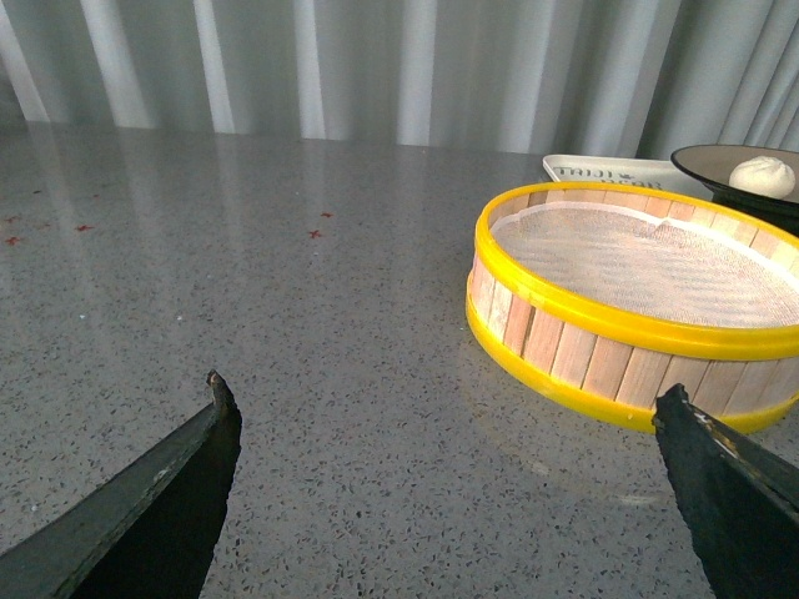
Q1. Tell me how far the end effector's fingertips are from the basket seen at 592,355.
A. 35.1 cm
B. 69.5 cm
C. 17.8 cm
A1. C.

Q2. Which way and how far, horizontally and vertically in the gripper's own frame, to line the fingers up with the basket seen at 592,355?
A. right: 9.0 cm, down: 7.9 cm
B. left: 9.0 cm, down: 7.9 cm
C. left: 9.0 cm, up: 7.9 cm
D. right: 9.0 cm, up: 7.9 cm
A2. A.

